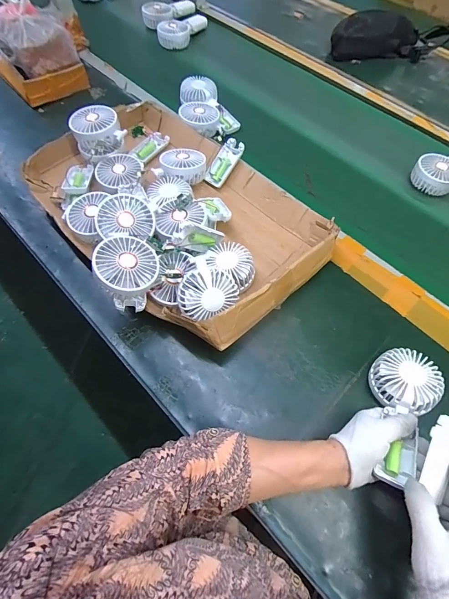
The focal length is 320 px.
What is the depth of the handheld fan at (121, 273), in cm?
46.0
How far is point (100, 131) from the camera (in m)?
0.585
